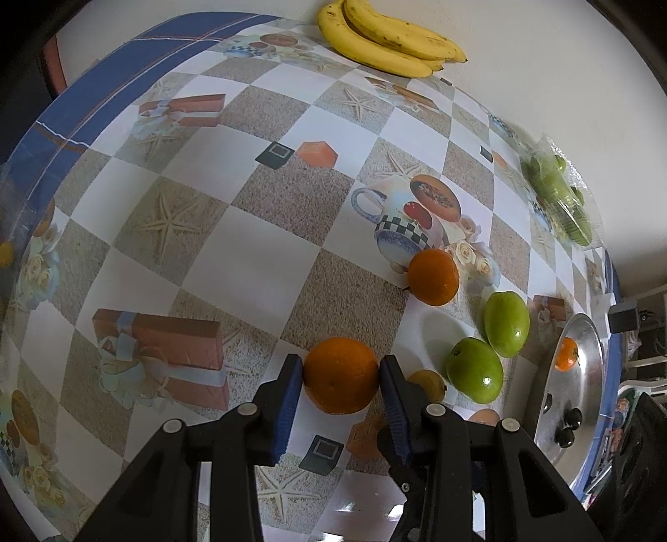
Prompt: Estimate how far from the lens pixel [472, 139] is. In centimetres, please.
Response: 24.1 centimeters

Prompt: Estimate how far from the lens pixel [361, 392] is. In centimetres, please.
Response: 11.5 centimeters

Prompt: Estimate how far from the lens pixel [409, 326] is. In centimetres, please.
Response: 16.6 centimeters

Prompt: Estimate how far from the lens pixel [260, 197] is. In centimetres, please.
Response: 15.5 centimeters

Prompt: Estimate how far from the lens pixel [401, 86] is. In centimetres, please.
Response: 23.2 centimeters

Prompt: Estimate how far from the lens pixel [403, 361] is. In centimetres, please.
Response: 15.9 centimeters

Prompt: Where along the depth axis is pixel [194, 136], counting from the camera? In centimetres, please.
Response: 15.0 centimeters

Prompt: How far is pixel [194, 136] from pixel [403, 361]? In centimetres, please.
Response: 22.9 centimeters

